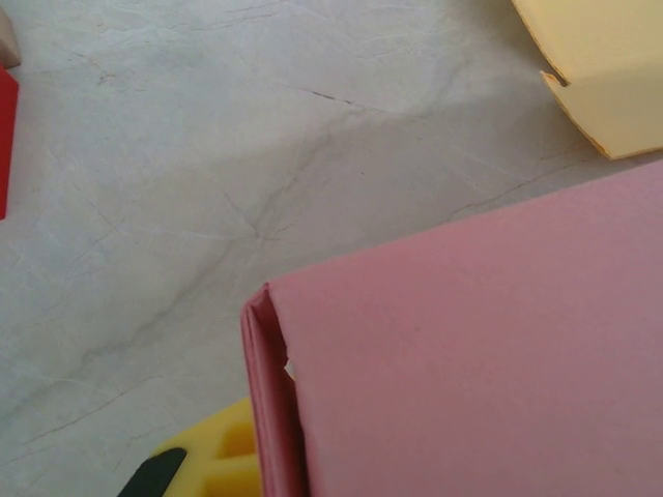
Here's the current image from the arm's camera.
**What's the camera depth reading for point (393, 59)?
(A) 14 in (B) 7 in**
B

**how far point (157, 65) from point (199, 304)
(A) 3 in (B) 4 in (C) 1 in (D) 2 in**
B

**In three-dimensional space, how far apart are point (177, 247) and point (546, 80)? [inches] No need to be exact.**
6 in.

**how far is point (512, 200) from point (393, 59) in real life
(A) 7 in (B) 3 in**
B

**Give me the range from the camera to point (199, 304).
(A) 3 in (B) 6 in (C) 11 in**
B

